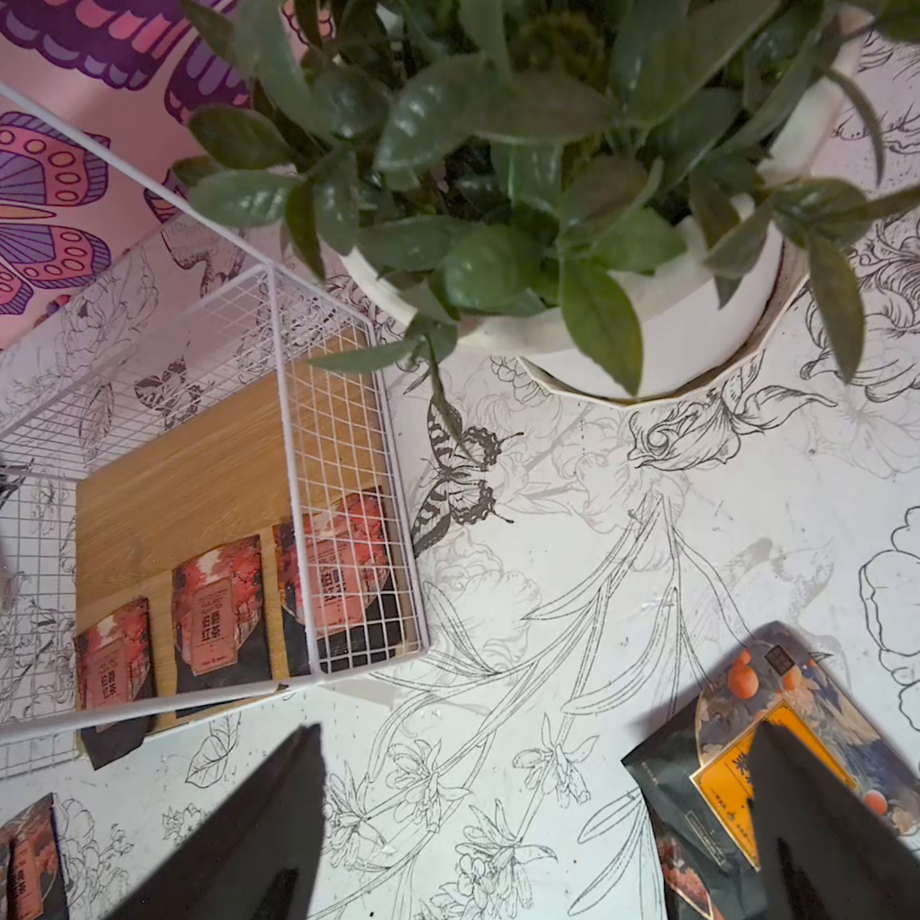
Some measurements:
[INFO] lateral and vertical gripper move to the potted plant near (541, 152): 0.0cm right, 8.9cm up
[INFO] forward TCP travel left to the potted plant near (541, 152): 5.1cm
